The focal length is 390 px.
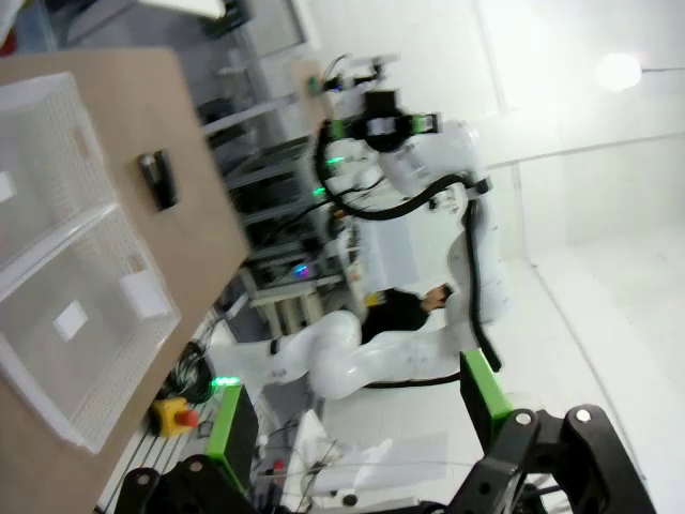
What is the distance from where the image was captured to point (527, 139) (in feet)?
11.004

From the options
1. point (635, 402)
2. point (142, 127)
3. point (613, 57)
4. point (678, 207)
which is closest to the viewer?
point (142, 127)

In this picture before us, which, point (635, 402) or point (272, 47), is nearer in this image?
point (635, 402)

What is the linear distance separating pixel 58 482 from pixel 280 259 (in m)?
2.543

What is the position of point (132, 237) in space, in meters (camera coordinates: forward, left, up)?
(0.520, 0.315, 0.038)

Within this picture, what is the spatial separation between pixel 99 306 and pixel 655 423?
2830 millimetres

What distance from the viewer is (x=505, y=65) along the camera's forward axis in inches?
119.88

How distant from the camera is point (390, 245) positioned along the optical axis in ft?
8.918

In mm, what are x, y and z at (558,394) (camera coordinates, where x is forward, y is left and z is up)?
(2328, -1502, -923)

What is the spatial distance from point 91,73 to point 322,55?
10.440 feet

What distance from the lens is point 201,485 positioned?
0.085 m

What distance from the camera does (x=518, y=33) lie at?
2.861 metres

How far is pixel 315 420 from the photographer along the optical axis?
1.292 meters

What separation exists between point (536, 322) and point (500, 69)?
231.1 cm

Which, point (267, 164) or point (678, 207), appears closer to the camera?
point (267, 164)

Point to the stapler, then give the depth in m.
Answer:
[158, 178], 0.684 m

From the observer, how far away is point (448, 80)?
3225 millimetres

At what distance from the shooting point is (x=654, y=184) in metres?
3.232
